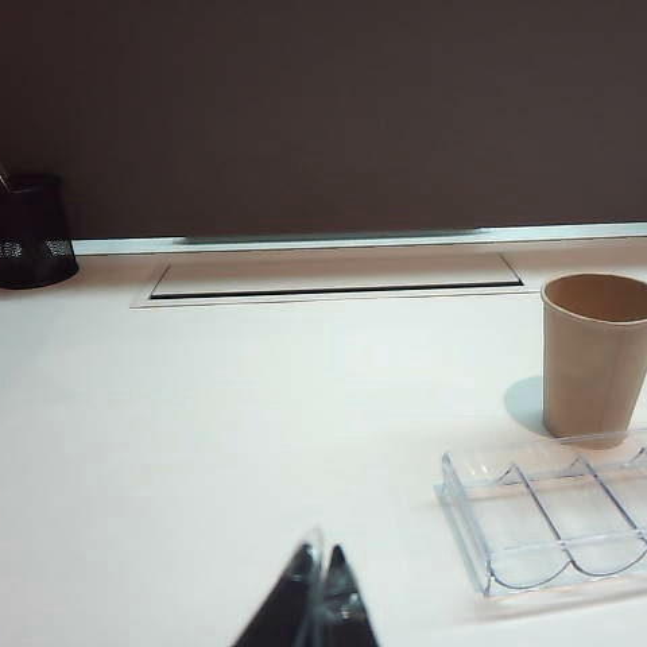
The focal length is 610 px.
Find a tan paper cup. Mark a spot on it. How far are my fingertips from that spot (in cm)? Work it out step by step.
Where the fingertips would meet: at (318, 570), depth ≈ 9.5 cm
Tan paper cup: at (631, 309), depth ≈ 38.6 cm
Forward = object depth − fingertip depth = 38.6 − 9.5 = 29.1 cm
Right of the fingertips ≈ 16.8 cm
Down from the fingertips ≈ -4.8 cm
Straight-line distance = √(forward² + right² + down²) = √(29.1² + 16.8² + (-4.8)²) = 33.9 cm
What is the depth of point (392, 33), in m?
0.607
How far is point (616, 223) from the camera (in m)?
0.724
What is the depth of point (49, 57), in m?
0.589
